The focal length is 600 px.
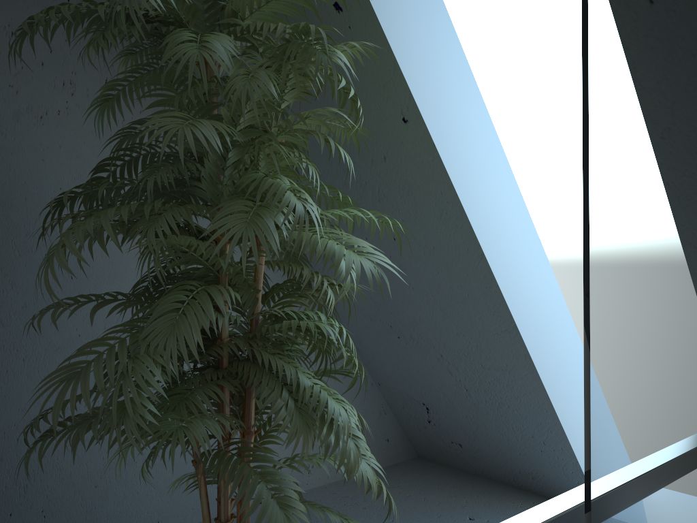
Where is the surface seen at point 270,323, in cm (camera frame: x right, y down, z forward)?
(-20, 16, 158)

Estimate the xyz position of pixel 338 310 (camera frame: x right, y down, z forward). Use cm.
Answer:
(-5, 25, 310)

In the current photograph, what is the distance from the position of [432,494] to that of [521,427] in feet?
1.97

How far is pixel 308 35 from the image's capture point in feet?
4.13

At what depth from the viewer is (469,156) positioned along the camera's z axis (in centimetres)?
213

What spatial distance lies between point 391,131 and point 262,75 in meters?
0.92

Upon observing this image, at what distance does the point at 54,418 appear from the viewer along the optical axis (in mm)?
1138

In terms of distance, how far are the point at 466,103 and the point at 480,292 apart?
2.33 ft

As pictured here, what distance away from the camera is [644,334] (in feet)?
1.64

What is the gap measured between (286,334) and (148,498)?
1.44m

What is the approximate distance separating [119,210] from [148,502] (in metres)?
1.67

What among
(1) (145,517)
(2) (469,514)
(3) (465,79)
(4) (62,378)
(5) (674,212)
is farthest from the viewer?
(2) (469,514)

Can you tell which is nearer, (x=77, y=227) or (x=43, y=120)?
(x=77, y=227)

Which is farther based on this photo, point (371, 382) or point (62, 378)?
point (371, 382)

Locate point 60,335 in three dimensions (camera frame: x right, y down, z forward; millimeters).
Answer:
(-1092, 280, 2286)

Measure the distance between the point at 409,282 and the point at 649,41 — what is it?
2.07 metres

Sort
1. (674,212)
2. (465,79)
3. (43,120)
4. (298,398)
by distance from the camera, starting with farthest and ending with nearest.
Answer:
(43,120), (465,79), (298,398), (674,212)

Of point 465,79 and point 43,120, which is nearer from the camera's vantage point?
point 465,79

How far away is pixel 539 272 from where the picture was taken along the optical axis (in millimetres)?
2411

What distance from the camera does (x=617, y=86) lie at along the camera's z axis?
0.47m

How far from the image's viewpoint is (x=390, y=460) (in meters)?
3.42

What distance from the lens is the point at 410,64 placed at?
6.34ft

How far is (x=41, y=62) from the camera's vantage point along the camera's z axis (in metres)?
2.25
